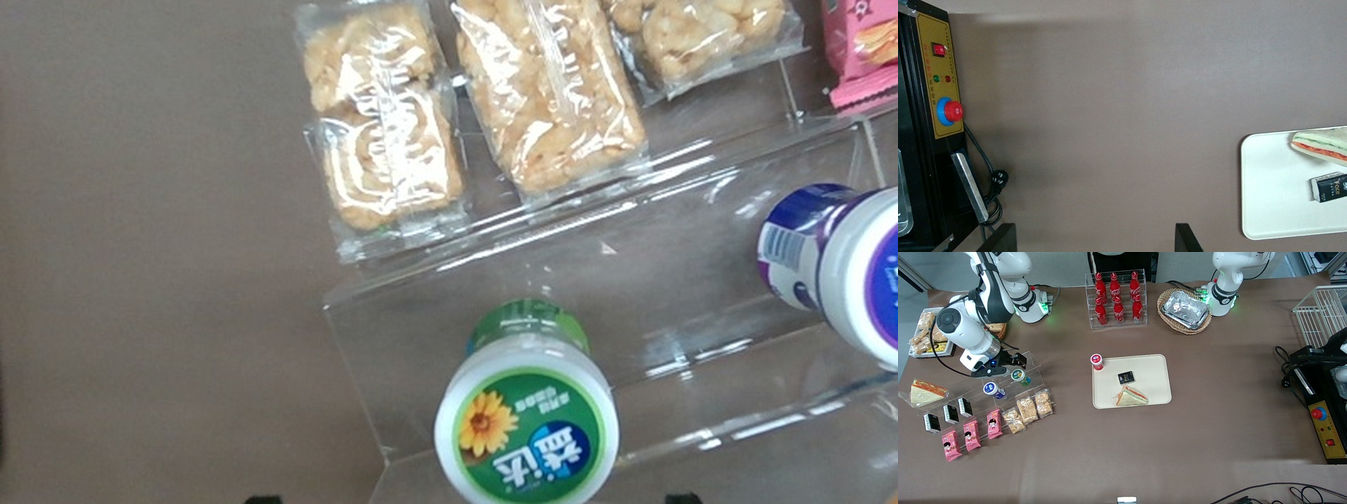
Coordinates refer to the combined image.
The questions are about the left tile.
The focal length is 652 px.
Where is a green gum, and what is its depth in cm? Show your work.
Position in the image: (526, 417)
Endpoints: (455, 376), (616, 456)
Apparent span = √((616 − 455)² + (456 − 376)²) = 180 px
True span ≈ 5.4 cm
Depth = focal length × true span / apparent span = 652 × 5.4 / 180 = 19.6 cm
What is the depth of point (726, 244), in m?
0.35
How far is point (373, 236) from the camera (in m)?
0.30
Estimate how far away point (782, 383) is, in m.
0.37
